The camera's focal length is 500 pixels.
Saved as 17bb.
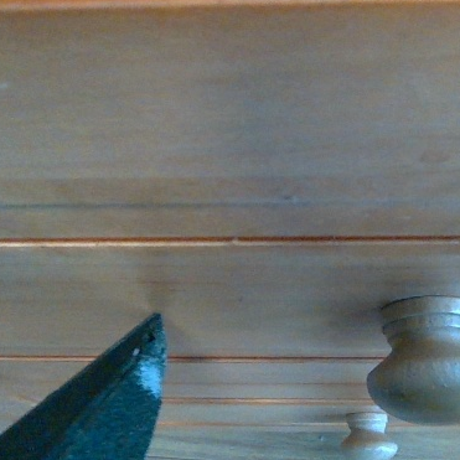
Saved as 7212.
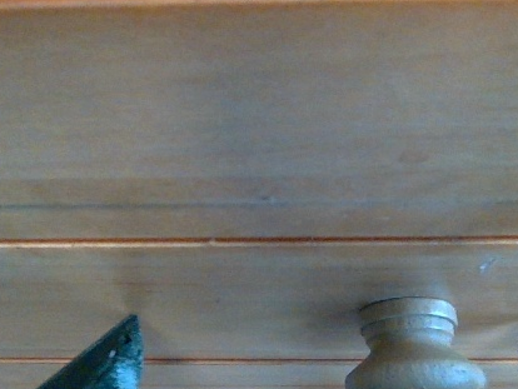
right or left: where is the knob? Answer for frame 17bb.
Right
